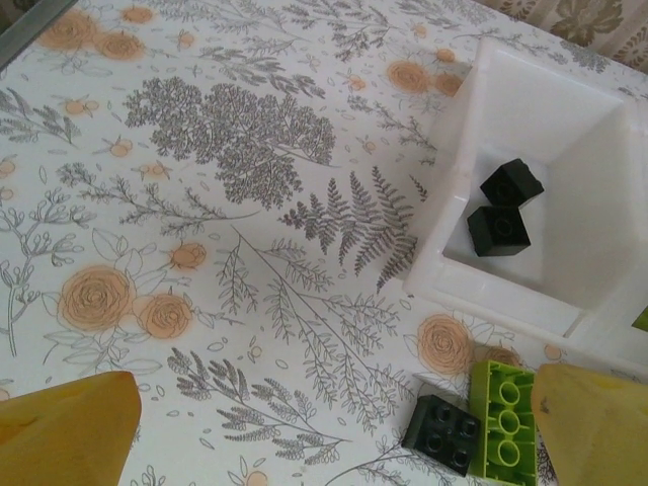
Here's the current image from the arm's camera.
Weighing the point at [42, 267] against the point at [409, 154] for camera distance, the nearer is the point at [42, 267].
Of the point at [389, 391] and the point at [474, 184], the more distant from the viewpoint is the point at [474, 184].
In camera coordinates, the point at [291, 266] has a depth of 25.9 cm.
